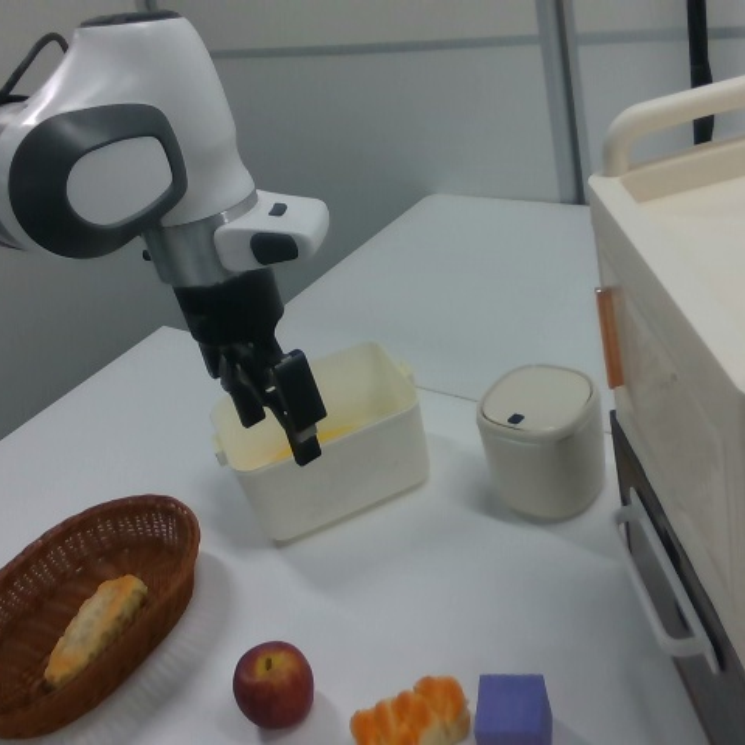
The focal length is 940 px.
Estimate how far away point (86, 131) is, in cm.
56.2
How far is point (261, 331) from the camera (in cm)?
70.4
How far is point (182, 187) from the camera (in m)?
0.621
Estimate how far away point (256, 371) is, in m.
0.721
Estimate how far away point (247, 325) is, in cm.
69.7
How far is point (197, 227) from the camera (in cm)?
64.6
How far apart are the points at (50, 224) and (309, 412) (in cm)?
23.7
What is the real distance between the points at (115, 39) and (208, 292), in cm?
18.3
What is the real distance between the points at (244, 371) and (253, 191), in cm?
13.8
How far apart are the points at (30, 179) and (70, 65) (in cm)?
8.6
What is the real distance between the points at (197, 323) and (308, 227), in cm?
11.5
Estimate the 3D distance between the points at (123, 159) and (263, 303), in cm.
16.2
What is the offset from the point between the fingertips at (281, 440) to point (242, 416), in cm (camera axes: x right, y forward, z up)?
-3.6, 2.2, 1.9
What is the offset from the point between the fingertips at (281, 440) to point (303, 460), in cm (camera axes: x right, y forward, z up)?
2.3, -4.4, -1.3
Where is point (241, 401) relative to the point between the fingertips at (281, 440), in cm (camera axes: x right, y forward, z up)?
-3.7, 1.6, 3.2
